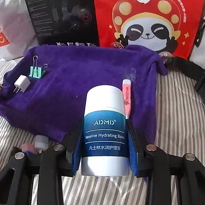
Could you tell me the width of the balm tube at (105, 129) in mm?
33
